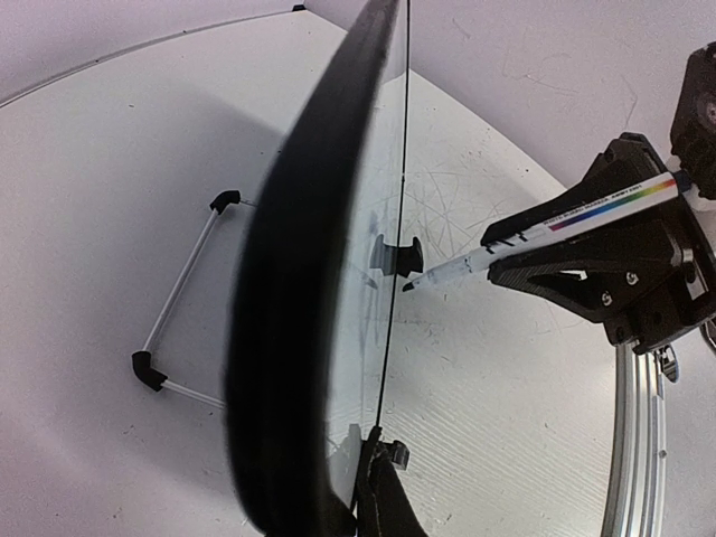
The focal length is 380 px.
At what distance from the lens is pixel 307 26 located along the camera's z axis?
588 millimetres

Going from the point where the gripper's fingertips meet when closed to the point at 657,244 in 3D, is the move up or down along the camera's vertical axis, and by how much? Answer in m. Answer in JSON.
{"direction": "up", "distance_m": 0.059}

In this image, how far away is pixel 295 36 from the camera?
0.541 metres

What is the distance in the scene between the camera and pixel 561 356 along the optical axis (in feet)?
1.134

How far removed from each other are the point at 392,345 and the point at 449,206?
198mm

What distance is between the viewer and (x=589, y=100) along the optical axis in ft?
1.724

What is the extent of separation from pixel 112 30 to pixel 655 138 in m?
0.843

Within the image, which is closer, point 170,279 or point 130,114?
point 170,279

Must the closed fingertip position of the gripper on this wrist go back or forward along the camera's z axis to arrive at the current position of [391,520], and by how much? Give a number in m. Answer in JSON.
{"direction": "back", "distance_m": 0.034}

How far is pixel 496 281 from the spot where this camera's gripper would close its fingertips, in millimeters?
99

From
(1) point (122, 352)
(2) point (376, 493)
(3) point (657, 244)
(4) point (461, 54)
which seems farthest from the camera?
(4) point (461, 54)

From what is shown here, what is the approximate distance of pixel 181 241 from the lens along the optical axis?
258mm

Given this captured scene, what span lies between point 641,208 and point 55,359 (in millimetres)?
308

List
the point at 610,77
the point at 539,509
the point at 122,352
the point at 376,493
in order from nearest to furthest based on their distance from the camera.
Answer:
the point at 376,493, the point at 122,352, the point at 539,509, the point at 610,77

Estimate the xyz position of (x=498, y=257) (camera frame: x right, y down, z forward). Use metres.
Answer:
(0.063, -0.002, 0.151)

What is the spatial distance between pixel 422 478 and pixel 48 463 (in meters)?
0.231

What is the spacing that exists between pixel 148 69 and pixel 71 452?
39.5 cm

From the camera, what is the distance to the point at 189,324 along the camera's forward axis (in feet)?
0.744

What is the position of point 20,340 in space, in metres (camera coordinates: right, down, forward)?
(-0.201, 0.048, 0.169)

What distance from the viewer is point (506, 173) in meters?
0.524

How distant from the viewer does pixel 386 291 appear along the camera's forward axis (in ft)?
0.991

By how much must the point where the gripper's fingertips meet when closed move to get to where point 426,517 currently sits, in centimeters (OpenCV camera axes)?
(5.1, 11.6, 11.4)

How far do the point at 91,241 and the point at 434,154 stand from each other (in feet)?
1.297

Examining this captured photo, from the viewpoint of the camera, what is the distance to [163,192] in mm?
275

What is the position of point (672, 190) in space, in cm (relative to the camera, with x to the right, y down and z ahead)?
(12.9, -2.8, 11.2)

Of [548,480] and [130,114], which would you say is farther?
[130,114]

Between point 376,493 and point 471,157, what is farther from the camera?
point 471,157
